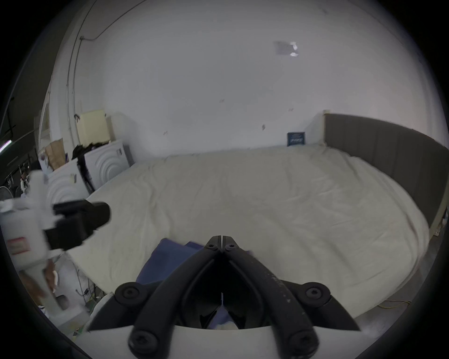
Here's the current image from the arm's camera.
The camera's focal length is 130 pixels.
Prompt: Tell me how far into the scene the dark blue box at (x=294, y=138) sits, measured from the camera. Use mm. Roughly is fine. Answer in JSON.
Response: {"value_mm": 1092}

